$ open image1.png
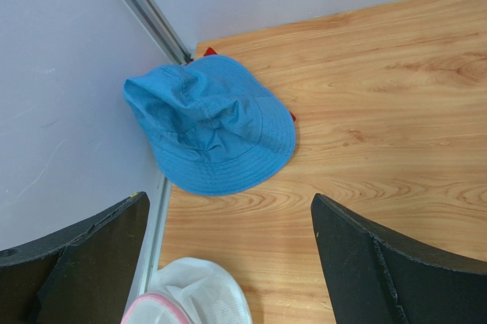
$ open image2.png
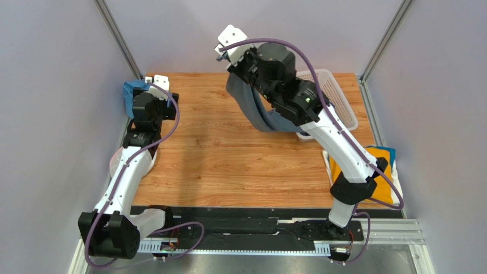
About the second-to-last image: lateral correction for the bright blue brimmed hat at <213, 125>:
2.7 cm to the left.
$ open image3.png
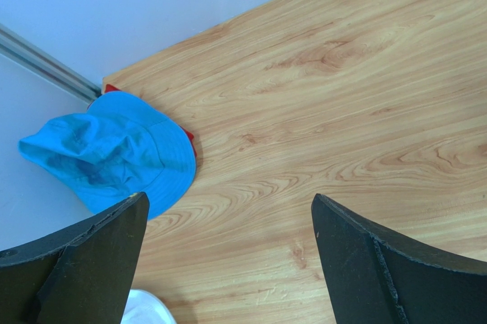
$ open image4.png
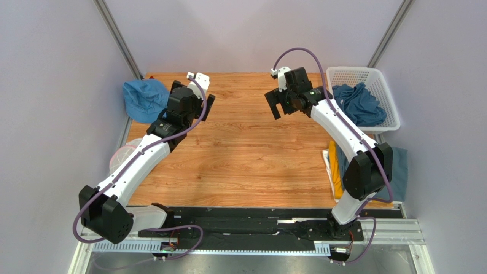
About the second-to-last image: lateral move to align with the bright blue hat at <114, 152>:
16.6 cm to the left.
